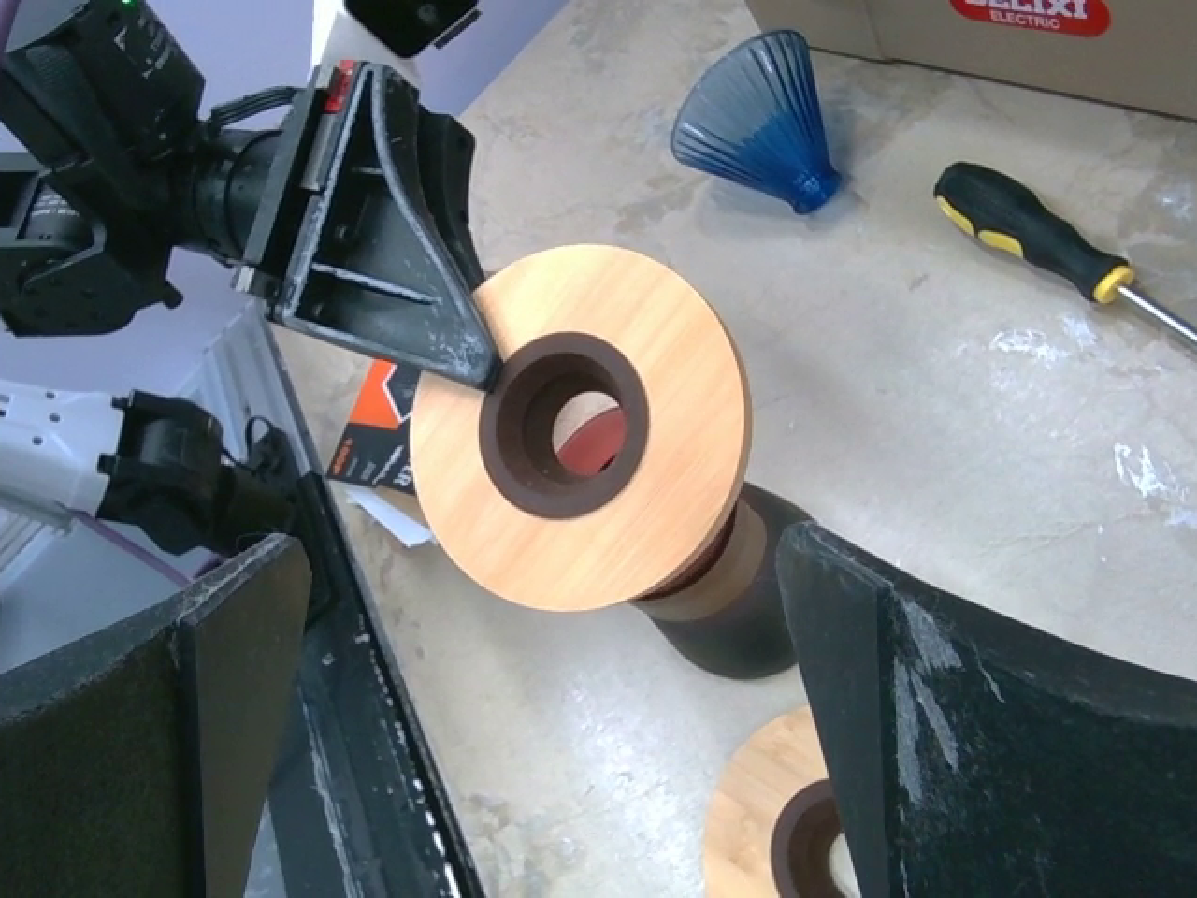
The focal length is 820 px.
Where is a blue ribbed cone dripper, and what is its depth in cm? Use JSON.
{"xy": [749, 135], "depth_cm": 46.3}
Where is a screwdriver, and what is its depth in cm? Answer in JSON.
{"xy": [995, 210], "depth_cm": 37.9}
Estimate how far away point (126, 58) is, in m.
0.287
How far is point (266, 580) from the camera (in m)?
0.124
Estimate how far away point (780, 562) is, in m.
0.147
